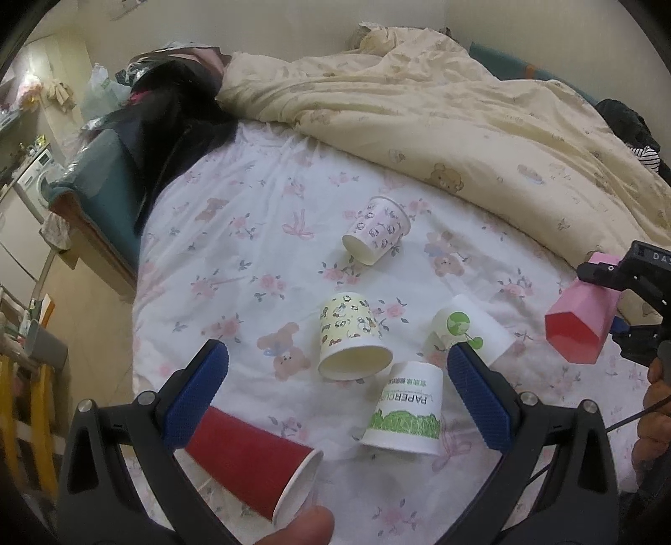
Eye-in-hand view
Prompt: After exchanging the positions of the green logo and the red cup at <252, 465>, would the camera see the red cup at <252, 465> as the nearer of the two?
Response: No

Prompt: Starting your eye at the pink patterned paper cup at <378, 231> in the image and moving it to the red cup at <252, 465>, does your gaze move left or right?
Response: Left

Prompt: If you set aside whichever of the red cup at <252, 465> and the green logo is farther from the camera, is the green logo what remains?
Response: No

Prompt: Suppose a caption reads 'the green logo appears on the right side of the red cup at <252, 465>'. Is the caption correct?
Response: Yes

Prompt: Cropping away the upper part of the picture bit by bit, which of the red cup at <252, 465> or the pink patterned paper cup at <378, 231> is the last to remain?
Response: The red cup

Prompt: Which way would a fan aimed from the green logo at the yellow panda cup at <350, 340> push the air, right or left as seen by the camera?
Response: Left

